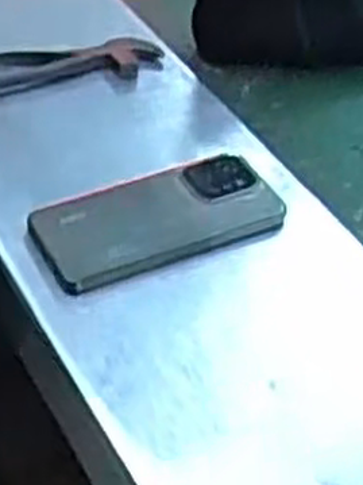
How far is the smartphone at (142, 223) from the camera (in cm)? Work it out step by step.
Edges: (43, 257), (267, 184)
True span across the line of sight: about 16.7 cm
Apparent span = sqrt((267 - 43)^2 + (257 - 184)^2) = 236 px
Focal length: about 1000 px
Depth = focal length * true span / apparent span = 1000 * 16.7 / 236 = 70.8 cm
